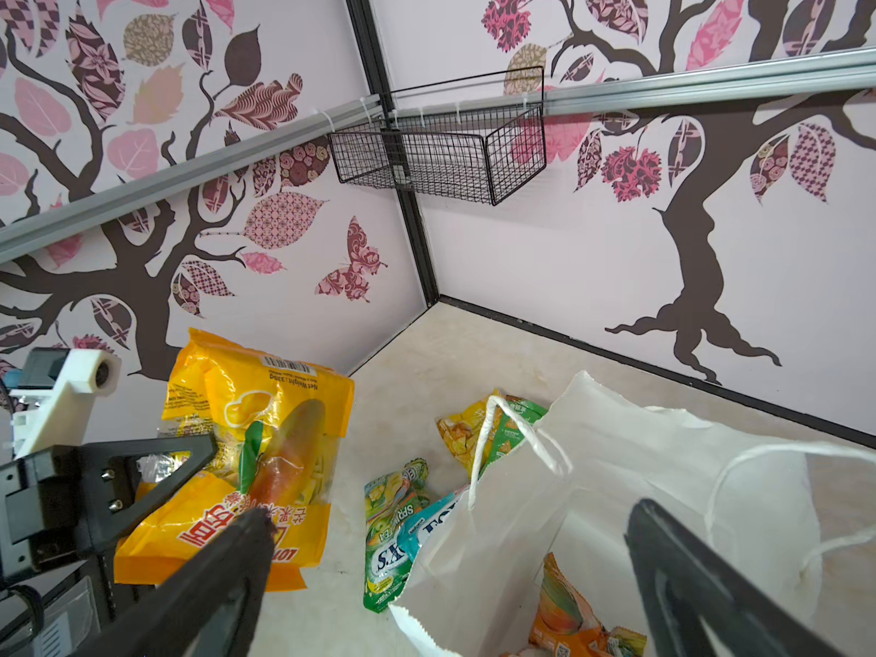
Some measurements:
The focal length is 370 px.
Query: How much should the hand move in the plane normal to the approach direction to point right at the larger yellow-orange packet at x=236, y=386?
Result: Shift 161 mm to the left and 88 mm down.
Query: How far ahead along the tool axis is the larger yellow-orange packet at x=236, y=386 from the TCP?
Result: Around 168 mm forward.
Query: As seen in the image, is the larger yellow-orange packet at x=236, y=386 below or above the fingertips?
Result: In the image, the larger yellow-orange packet at x=236, y=386 is above the fingertips.
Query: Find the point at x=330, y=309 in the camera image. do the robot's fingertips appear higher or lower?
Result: The robot's fingertips are lower in the camera image.
